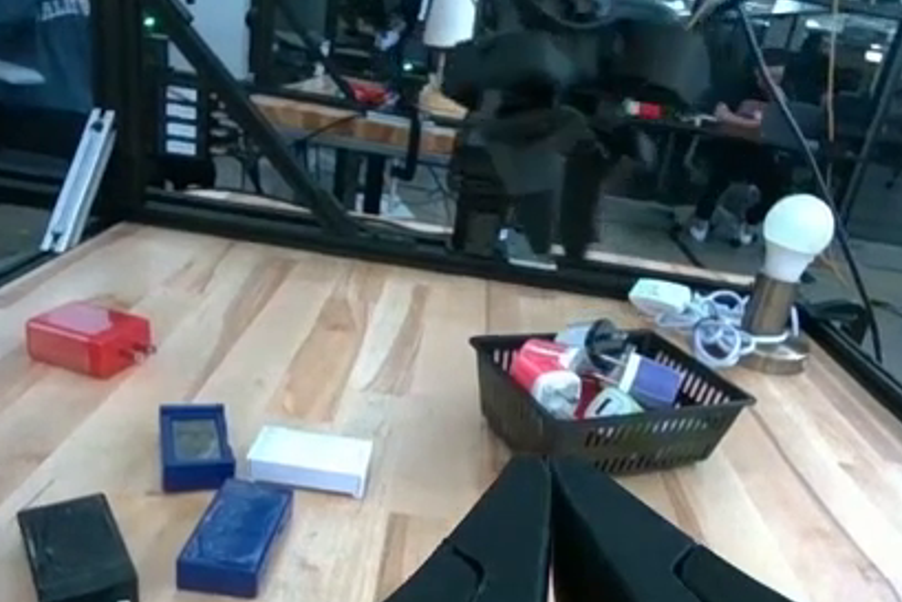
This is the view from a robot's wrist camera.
TCP approach distance the blue block seen at column 221, row 561 (centimeters): 15.8
TCP approach distance the red charger block seen at column 89, row 338 (centimeters): 32.1
end effector lateral offset to the blue block seen at column 221, row 561 (centimeters): left by 12.6
the blue block seen at column 221, row 561 height off gripper centerline, wrist view (centimeters): down by 12.2
side shift to align with the red charger block seen at column 89, row 338 (centimeters): left by 26.1
